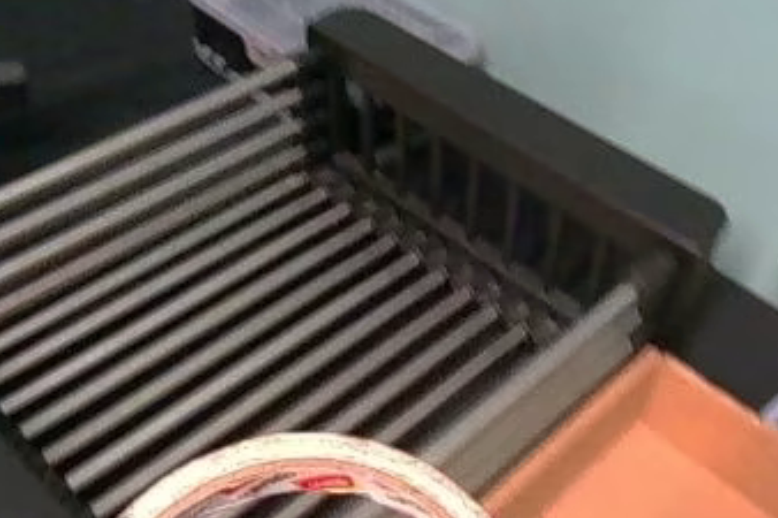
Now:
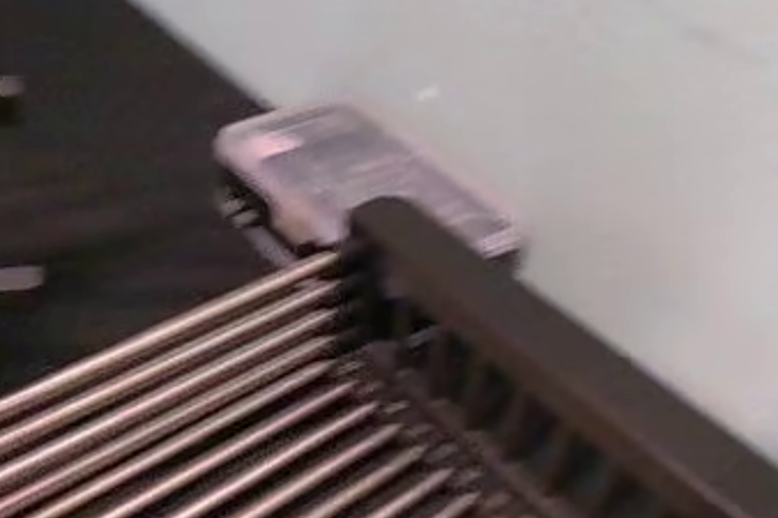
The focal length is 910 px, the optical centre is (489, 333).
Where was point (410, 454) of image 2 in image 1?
[384, 242]
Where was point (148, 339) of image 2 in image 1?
[131, 138]
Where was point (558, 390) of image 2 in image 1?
[503, 150]
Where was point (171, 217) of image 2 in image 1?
[151, 69]
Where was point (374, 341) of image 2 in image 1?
[342, 153]
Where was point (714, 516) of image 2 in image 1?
[646, 238]
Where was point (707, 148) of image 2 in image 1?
out of view
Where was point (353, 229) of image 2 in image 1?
[314, 35]
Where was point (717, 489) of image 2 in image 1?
[647, 214]
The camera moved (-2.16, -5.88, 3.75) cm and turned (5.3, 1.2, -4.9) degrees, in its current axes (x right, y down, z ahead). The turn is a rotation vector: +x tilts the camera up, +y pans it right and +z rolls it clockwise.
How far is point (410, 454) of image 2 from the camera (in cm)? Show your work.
In image 1: (384, 242)
Lens distortion: small
Without the rotation = (384, 242) rotated by (-5.3, -1.2, 4.9) degrees = (370, 317)
Disparity in y = 317 − 454 = -137 px
Pixels from centre = 317 − 333 = -16 px
Depth = (focal length × move down − pixels from centre × move ahead) / disparity = (910 × (-5.88) − (-16) × 3.75) / (-137) = (-5350.8 − (-60)) / (-137) = -5290.8 / (-137) = 38.6 cm
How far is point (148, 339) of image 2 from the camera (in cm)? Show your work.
In image 1: (131, 138)
Lens distortion: small
Without the rotation = (131, 138) rotated by (-5.3, -1.2, 4.9) degrees = (129, 193)
Disparity in y = 193 − 339 = -146 px
Pixels from centre = 193 − 333 = -140 px
Depth = (focal length × move down − pixels from centre × move ahead) / disparity = (910 × (-5.88) − (-140) × 3.75) / (-146) = (-5350.8 − (-525)) / (-146) = -4825.8 / (-146) = 33.1 cm
